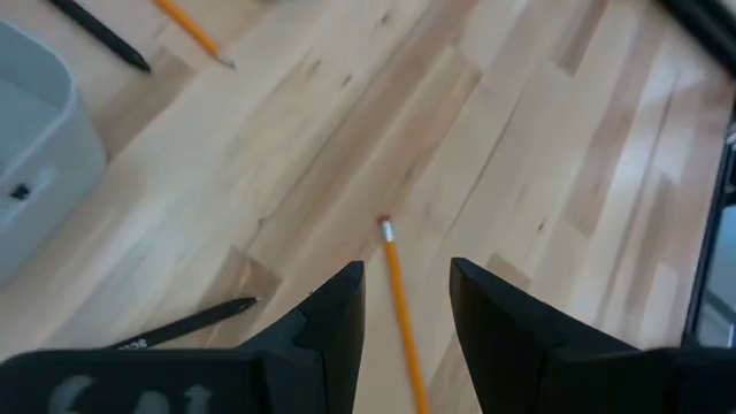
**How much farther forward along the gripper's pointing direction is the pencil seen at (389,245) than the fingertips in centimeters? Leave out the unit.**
15.8

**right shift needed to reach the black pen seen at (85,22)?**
Nope

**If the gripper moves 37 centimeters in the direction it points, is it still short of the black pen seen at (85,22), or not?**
Nope

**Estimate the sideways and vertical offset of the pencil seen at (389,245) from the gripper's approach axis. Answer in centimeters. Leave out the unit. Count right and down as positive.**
(0.2, 6.5)

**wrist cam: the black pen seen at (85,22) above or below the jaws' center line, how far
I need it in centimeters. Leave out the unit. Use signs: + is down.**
-8.8

